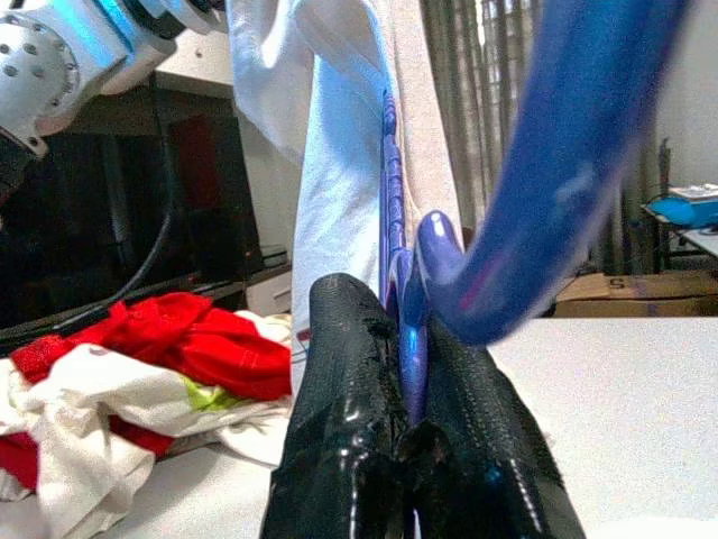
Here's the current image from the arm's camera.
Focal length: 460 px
[INFO] point (559, 134) depth from viewpoint (meters): 0.050
[INFO] point (260, 444) depth from viewpoint (meters): 0.472
[INFO] point (628, 432) depth from viewpoint (meters): 0.420
[INFO] point (220, 428) depth from viewpoint (meters): 0.507
[INFO] point (384, 355) depth from viewpoint (meters): 0.066
[INFO] point (231, 481) depth from viewpoint (meters): 0.430
